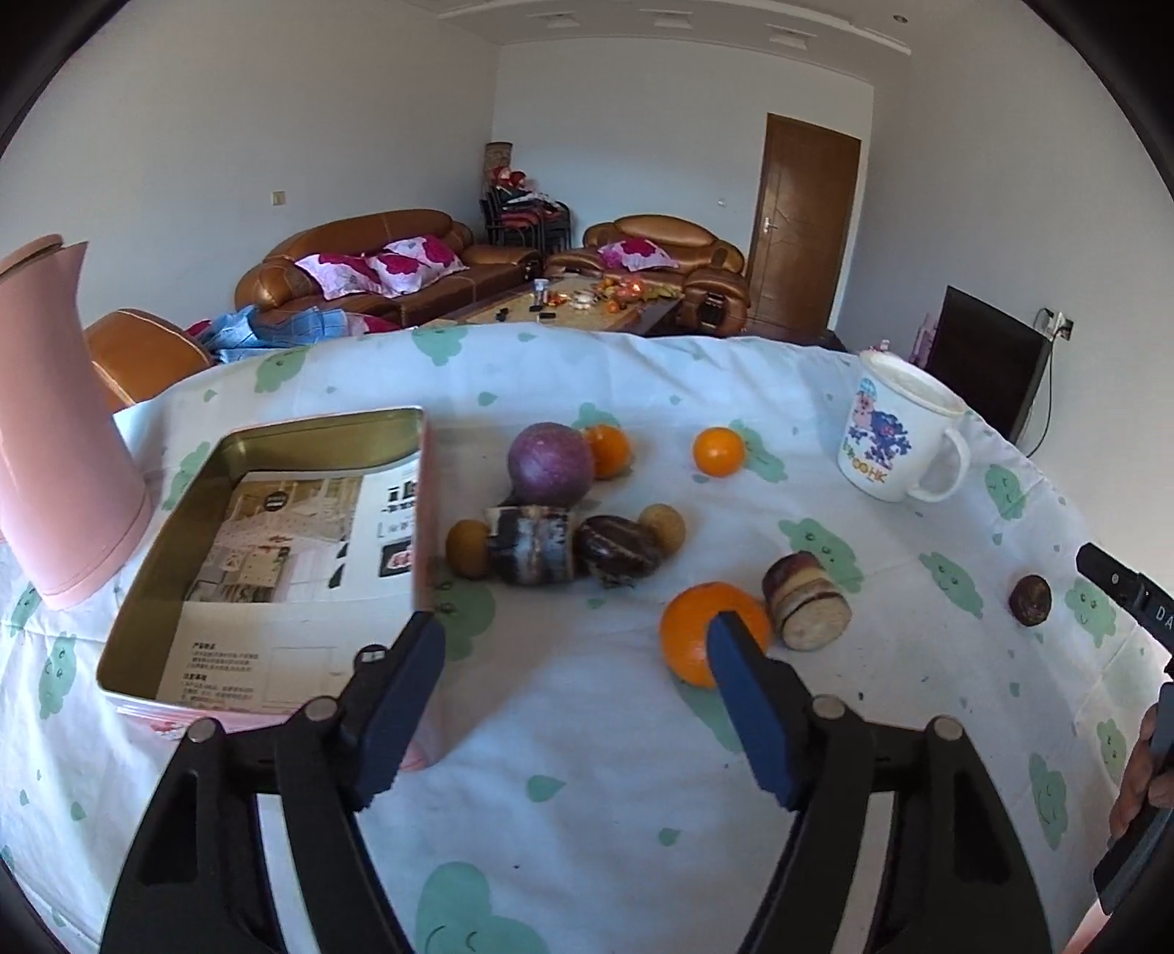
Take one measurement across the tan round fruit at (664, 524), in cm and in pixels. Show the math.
True size ≈ 2.8 cm
Edge pixels: (649, 505), (681, 546)
Size in the image = √((681 - 649)² + (546 - 505)²) = 52 px
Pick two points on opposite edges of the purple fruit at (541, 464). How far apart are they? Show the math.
True size ≈ 4.7 cm
Edge pixels: (508, 464), (593, 464)
Size in the image = 593 - 508 = 85 px
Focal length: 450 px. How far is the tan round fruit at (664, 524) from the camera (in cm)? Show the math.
Depth = focal length × true size / size in the image = 450 × 2.8 / 52 = 24.2 cm
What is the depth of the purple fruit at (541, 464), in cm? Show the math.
Depth = focal length × true size / size in the image = 450 × 4.7 / 85 = 24.9 cm
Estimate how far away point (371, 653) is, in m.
0.179
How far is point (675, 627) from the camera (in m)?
0.175
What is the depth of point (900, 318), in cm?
222.8
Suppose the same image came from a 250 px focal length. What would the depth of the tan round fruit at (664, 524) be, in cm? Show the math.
Depth = focal length × true size / size in the image = 250 × 2.8 / 52 = 13.5 cm
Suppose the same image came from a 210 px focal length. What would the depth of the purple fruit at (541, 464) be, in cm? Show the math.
Depth = focal length × true size / size in the image = 210 × 4.7 / 85 = 11.6 cm
